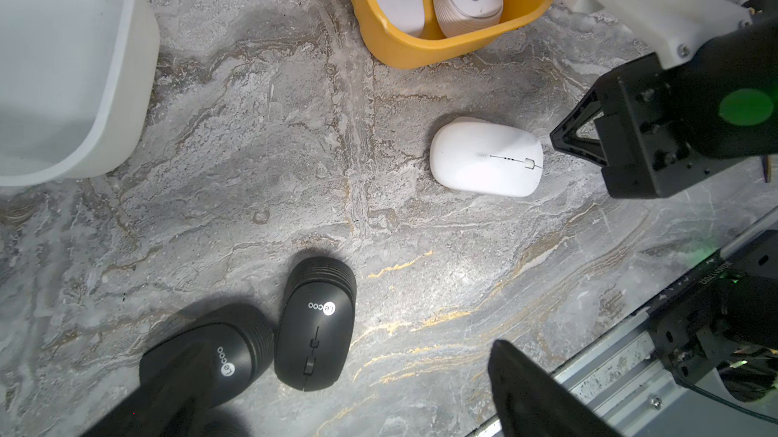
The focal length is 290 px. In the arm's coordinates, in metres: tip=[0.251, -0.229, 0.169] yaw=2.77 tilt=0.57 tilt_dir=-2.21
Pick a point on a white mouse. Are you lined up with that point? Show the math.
White mouse: at (485, 156)
Spot straight below the gripper: (325, 282)
Error right in the picture: about 0.139 m
Error up in the picture: about 0.096 m
Picture right, in the arm's axes = (cos(yaw), sin(yaw)) = (cos(2.77), sin(2.77)) = (-0.932, 0.363)
Picture up, in the arm's axes = (-sin(yaw), cos(yaw)) = (-0.363, -0.932)
Move = error right * picture right + error up * picture up = 0.139 * (-0.932, 0.363) + 0.096 * (-0.363, -0.932) = (-0.164, -0.039) m
Goal = tip + move = (0.251, -0.229) + (-0.164, -0.039) = (0.087, -0.268) m
Length of the move = sqrt((-0.164)^2 + (-0.039)^2) = 0.169 m
Lined up (within 0.02 m)? 0.169 >= 0.02, so no
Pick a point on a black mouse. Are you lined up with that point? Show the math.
Black mouse: at (319, 311)
Spot straight below the gripper: (325, 282)
Error right in the picture: about -0.005 m
Error up in the picture: about -0.019 m
Picture right, in the arm's axes = (cos(yaw), sin(yaw)) = (cos(2.77), sin(2.77)) = (-0.932, 0.363)
Picture up, in the arm's axes = (-sin(yaw), cos(yaw)) = (-0.363, -0.932)
Move = error right * picture right + error up * picture up = -0.005 * (-0.932, 0.363) + (-0.019) * (-0.363, -0.932) = (0.012, 0.016) m
Goal = tip + move = (0.251, -0.229) + (0.012, 0.016) = (0.263, -0.213) m
Length of the move = sqrt(0.012^2 + 0.016^2) = 0.02000 m
Lined up (within 0.02 m)? 0.02000 >= 0.02, so no
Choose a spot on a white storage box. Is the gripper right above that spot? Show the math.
White storage box: at (50, 38)
Spot straight below the gripper: (325, 282)
Error right in the picture: about -0.212 m
Error up in the picture: about 0.176 m
Picture right, in the arm's axes = (cos(yaw), sin(yaw)) = (cos(2.77), sin(2.77)) = (-0.932, 0.363)
Picture up, in the arm's axes = (-sin(yaw), cos(yaw)) = (-0.363, -0.932)
Move = error right * picture right + error up * picture up = -0.212 * (-0.932, 0.363) + 0.176 * (-0.363, -0.932) = (0.134, -0.241) m
Goal = tip + move = (0.251, -0.229) + (0.134, -0.241) = (0.385, -0.470) m
Length of the move = sqrt(0.134^2 + (-0.241)^2) = 0.276 m
Lined up (within 0.02 m)? 0.276 >= 0.02, so no
